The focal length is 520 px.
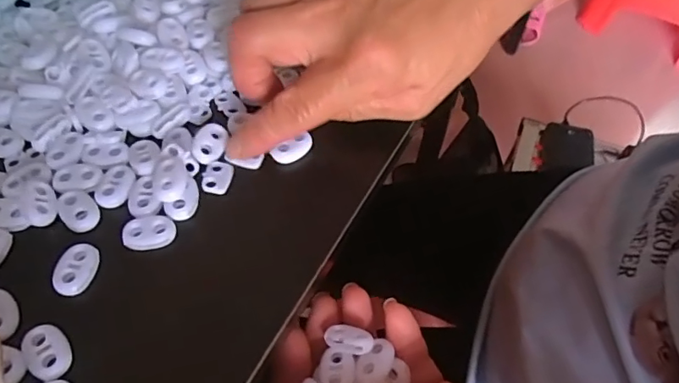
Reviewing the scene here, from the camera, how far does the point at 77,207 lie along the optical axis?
0.786ft

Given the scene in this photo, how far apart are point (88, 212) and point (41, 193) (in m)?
0.024

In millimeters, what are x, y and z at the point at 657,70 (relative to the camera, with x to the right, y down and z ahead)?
(1001, -380, 1647)

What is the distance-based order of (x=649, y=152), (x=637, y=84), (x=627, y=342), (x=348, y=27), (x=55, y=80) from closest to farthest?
1. (x=348, y=27)
2. (x=627, y=342)
3. (x=55, y=80)
4. (x=649, y=152)
5. (x=637, y=84)

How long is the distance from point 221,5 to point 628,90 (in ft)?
5.588

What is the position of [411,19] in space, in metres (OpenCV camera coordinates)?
(0.031, -0.075, 0.228)

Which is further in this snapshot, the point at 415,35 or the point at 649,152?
the point at 649,152

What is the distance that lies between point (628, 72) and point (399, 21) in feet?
5.626

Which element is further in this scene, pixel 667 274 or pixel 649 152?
pixel 649 152

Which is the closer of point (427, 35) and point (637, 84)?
point (427, 35)

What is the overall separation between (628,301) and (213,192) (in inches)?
8.17

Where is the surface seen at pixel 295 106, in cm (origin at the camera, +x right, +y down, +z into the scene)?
(-1.9, -3.8, 23.2)

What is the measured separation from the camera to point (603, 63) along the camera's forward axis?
164.6cm

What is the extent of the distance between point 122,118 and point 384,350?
169mm

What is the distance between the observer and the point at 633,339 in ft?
0.809

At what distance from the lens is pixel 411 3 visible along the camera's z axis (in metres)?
0.231

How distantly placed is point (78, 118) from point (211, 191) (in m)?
0.081

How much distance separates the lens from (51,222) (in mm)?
236

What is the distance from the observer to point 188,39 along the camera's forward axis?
0.290 meters

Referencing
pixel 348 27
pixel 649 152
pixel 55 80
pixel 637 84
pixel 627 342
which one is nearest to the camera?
pixel 348 27

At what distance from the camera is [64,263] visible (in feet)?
0.730

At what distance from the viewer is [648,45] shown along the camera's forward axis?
162.0 cm

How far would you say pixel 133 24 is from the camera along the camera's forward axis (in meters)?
0.293
